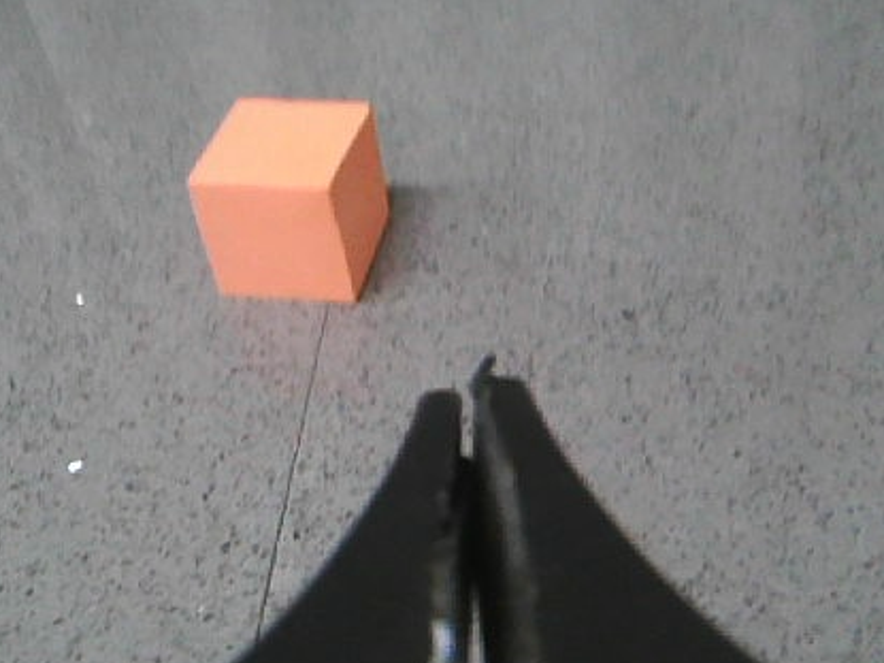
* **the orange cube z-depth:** 407 mm
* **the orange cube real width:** 85 mm
